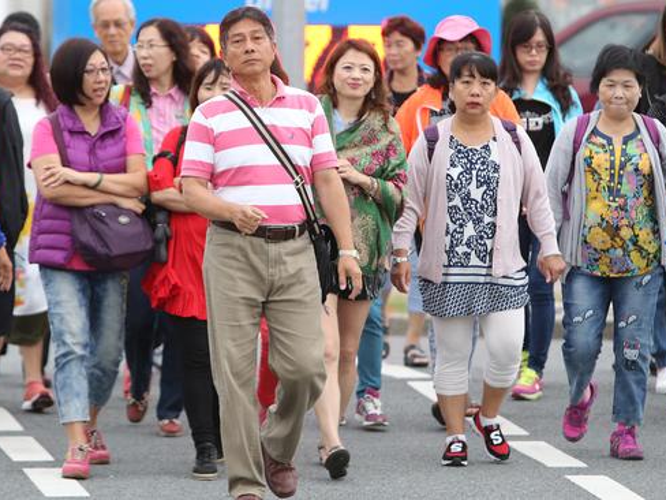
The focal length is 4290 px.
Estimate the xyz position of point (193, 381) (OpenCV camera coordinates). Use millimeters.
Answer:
(-588, 553, 18045)

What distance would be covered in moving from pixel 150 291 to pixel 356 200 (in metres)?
0.97

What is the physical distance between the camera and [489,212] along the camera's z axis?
1825 centimetres

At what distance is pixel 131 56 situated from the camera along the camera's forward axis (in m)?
22.2

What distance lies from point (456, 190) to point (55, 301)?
1786mm

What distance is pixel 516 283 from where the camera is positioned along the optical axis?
60.1 ft

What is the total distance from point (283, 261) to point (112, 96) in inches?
194

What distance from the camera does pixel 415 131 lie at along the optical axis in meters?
20.8

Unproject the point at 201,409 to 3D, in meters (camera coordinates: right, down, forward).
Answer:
(-0.55, 0.67, 18.01)

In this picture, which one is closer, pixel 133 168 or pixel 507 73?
pixel 133 168

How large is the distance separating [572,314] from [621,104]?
954mm

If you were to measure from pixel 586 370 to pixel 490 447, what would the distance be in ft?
2.16

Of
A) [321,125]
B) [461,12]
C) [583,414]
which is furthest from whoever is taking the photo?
[461,12]

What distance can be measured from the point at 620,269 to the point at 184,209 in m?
1.96

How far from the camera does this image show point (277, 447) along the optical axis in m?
16.0

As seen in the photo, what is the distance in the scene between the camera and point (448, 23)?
21.5m

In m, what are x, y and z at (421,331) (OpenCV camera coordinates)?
(0.53, 0.49, 25.92)

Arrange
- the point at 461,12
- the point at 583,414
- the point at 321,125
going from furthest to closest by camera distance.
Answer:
the point at 461,12 → the point at 583,414 → the point at 321,125

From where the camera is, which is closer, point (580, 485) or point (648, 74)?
point (580, 485)

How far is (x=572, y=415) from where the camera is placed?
19.1m

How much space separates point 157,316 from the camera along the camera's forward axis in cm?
2033

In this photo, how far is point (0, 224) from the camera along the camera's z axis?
19278mm
